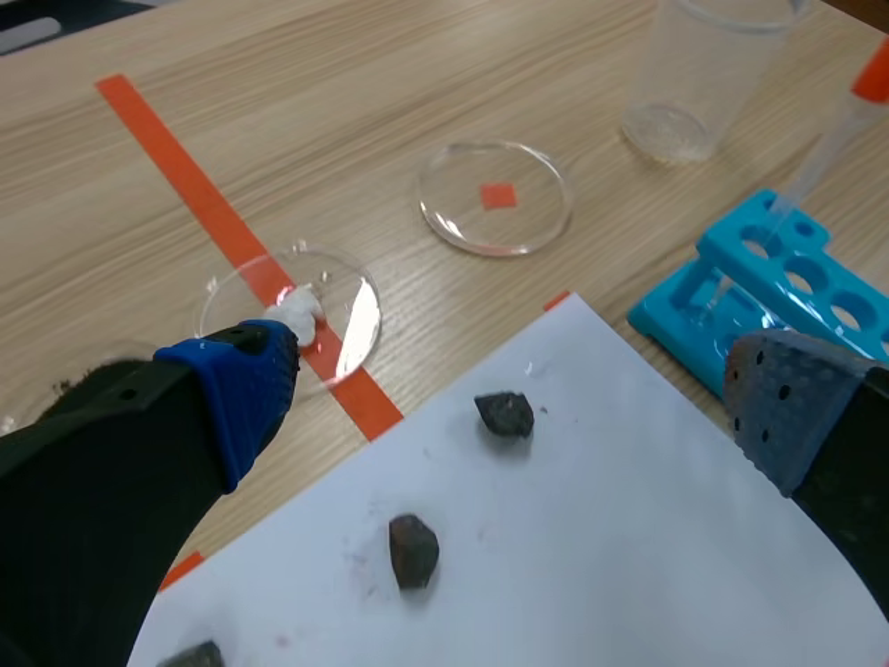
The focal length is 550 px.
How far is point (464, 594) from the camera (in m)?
0.22
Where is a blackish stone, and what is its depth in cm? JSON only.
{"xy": [411, 538], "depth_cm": 21.2}
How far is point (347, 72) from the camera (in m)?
0.39
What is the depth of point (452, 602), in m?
0.22
